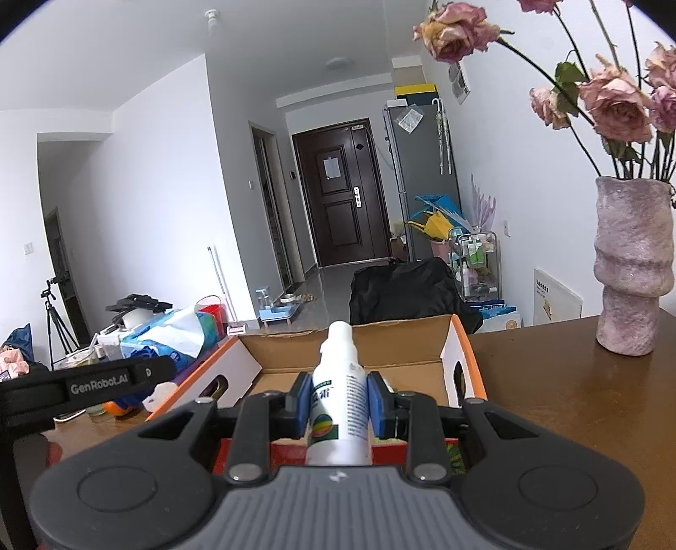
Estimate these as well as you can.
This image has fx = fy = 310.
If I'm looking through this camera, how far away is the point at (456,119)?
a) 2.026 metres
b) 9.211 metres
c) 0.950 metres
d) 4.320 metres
a
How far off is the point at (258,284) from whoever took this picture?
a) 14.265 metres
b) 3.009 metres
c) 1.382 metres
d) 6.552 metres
b
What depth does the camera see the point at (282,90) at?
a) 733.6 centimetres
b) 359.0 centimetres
b
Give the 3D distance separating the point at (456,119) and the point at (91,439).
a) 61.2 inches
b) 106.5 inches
b
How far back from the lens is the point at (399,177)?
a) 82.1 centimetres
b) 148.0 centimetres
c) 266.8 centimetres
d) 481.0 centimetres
c
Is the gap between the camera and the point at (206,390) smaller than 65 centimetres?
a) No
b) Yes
b
